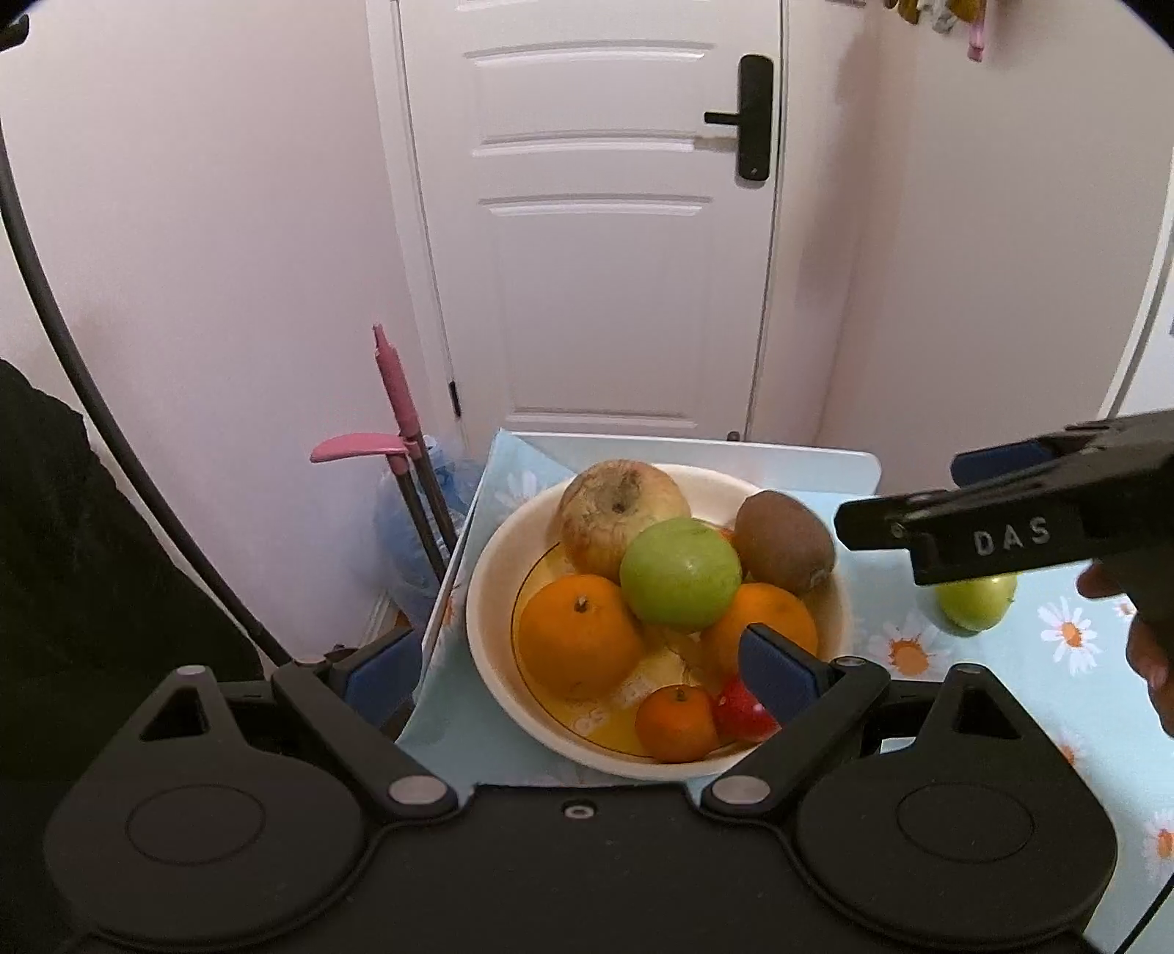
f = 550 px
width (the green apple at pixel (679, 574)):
0.05m.
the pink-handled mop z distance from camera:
0.47m.
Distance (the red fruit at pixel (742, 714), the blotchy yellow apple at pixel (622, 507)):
0.12m.
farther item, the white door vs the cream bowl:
The white door.
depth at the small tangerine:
0.22m.
